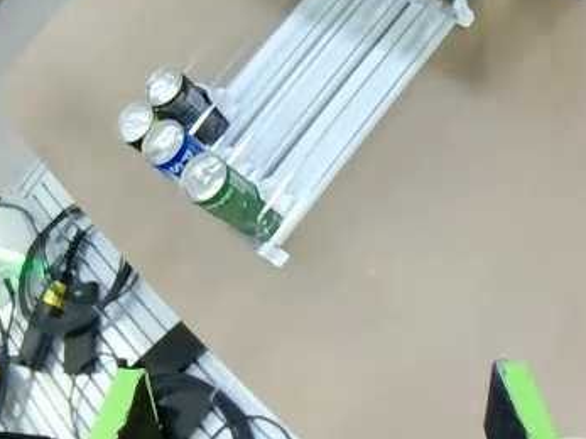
**Question:** the green can at (211,183) how wide
**Answer:** The true width of the green can at (211,183) is 0.047 m.

